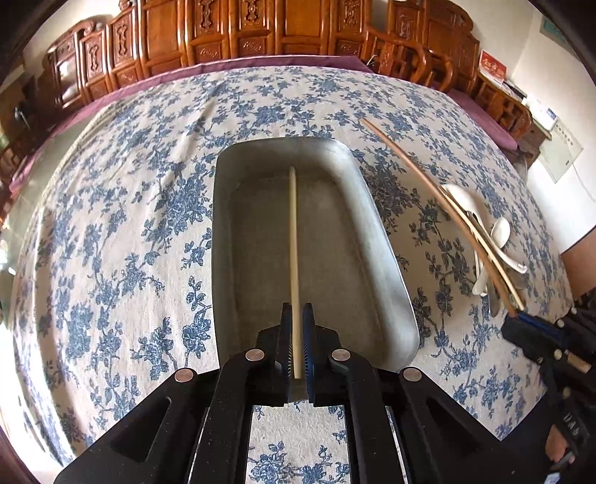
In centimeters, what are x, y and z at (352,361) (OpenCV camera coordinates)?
(2.0, 3.9, 7.6)

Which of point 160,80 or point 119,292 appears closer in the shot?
point 119,292

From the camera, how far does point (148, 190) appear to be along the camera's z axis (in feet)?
0.760

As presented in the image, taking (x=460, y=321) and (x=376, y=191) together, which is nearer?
(x=460, y=321)

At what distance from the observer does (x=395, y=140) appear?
30.2cm

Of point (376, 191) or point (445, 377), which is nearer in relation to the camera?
point (445, 377)

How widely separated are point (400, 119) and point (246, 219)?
0.346 metres

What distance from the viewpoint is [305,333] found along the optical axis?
94mm

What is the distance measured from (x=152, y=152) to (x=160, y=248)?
17.5cm

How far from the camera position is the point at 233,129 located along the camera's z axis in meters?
0.288

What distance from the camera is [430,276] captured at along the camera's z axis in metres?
0.202

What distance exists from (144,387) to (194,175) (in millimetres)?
232

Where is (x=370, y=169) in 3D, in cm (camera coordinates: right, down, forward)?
(9.1, -10.6, 26.4)

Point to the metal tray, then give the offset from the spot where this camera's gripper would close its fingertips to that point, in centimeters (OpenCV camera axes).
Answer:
(376, 238), offset (6.2, -4.6, 4.1)

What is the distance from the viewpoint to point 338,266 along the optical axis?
0.661 feet

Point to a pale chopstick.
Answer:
(293,242)

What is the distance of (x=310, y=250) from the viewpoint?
207 millimetres

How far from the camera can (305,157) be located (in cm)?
21.8

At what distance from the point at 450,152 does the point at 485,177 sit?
0.283 ft
